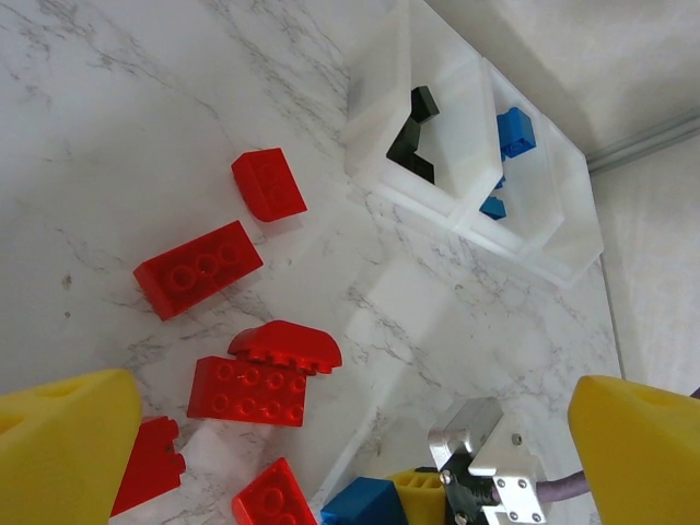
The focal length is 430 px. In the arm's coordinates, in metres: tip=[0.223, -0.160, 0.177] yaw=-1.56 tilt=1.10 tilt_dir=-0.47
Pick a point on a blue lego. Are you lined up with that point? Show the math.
Blue lego: pixel (370, 502)
Spot straight below the gripper: (125, 412)
Offset right in the picture ≈ 0.134 m
Offset up in the picture ≈ -0.045 m
Picture right, in the arm's axes = (cos(yaw), sin(yaw)) = (cos(-1.56), sin(-1.56)) = (0.011, -1.000)
Picture up, in the arm's axes = (-sin(yaw), cos(yaw)) = (1.000, 0.011)
Move = offset right * picture right + offset up * picture up = 0.134 * (0.011, -1.000) + (-0.045) * (1.000, 0.011) = (-0.044, -0.134) m
Goal = tip + move = (0.223, -0.160) + (-0.044, -0.134) = (0.179, -0.294) m
Distance to move = sqrt((-0.044)^2 + (-0.134)^2) = 0.141 m
Lined up (within 0.02 m)? 0.141 >= 0.02, so no
